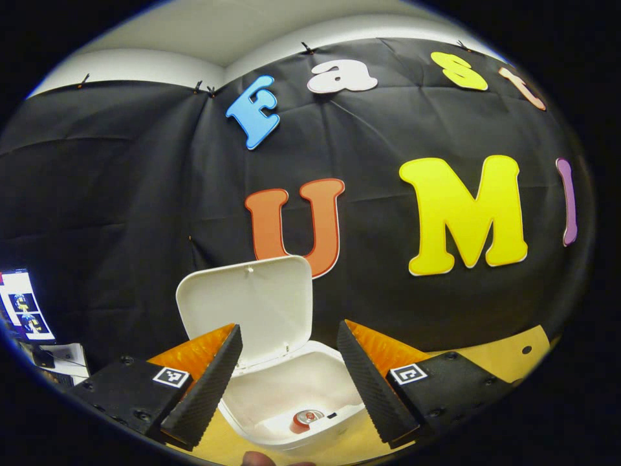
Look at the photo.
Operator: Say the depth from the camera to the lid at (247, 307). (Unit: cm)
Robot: Its depth is about 23.3 centimetres.
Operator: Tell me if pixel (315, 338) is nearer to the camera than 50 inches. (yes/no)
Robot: yes
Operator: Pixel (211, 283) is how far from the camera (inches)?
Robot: It's about 8.0 inches away.
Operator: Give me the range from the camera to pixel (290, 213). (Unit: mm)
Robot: I'd say 562 millimetres.
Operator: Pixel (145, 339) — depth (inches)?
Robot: The camera is 19.4 inches from pixel (145, 339).
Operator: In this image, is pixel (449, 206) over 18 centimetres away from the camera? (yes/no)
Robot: yes
